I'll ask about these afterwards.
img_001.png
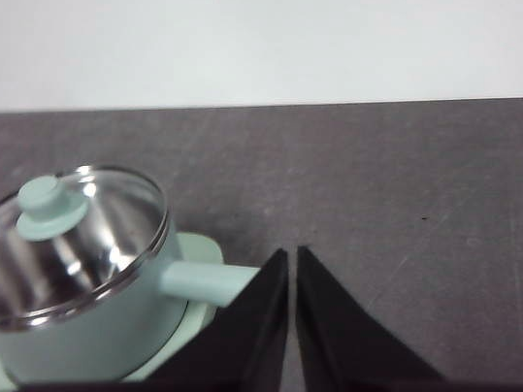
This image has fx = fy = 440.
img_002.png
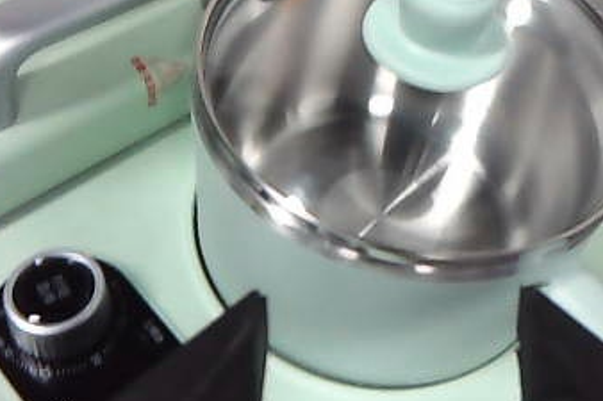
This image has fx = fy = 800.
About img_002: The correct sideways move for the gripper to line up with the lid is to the right.
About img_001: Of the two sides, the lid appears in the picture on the left.
